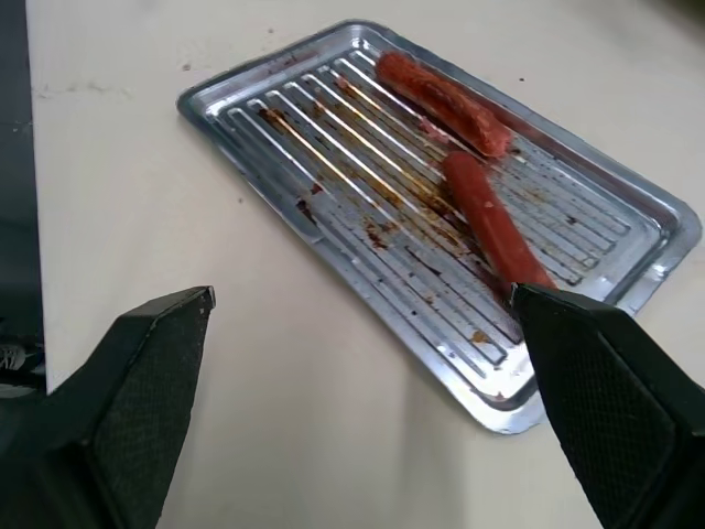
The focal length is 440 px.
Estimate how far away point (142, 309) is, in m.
0.081
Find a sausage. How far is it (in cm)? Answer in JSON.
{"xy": [438, 96], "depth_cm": 23.5}
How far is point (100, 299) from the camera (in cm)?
18.0
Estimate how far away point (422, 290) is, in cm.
18.4
